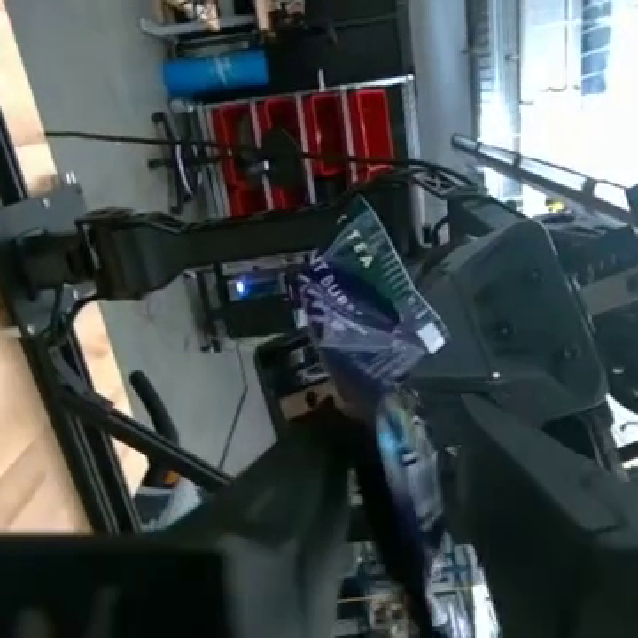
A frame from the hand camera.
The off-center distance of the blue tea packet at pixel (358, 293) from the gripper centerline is 1 cm left.
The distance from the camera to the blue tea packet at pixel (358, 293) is 10 cm.
